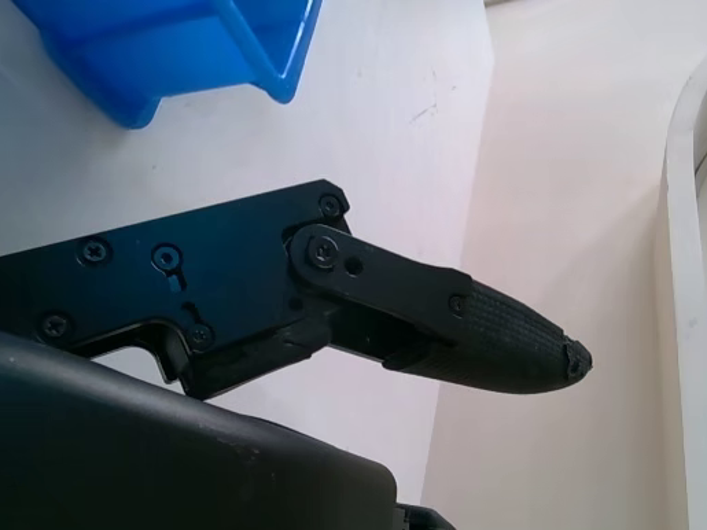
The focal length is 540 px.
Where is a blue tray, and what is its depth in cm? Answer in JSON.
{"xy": [169, 48], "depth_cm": 16.2}
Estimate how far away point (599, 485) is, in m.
0.640
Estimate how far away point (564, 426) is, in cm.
68.7
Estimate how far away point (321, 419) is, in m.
0.342
